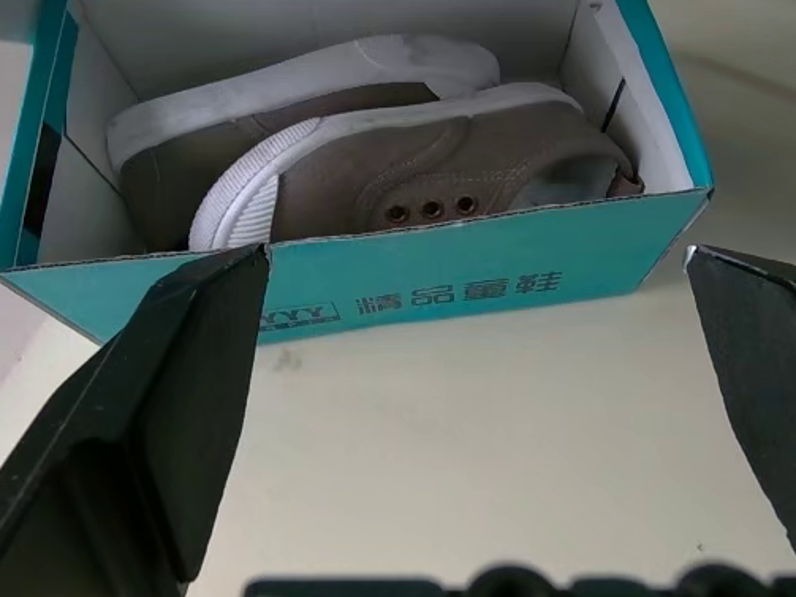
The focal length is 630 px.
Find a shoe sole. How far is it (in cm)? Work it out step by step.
Pixel: (451, 67)
Edges: (106, 136), (484, 50)
Size in the image = sqrt((484 - 106)**2 + (136 - 50)**2) = 388 px
True size ~ 15.6 cm
Depth = focal length * true size / size in the image = 630 * 15.6 / 388 = 25.3 cm
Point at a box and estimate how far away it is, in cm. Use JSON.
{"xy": [578, 32], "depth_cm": 27.0}
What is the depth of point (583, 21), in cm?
26.2
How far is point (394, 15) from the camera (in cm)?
26.6
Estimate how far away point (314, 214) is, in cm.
21.7
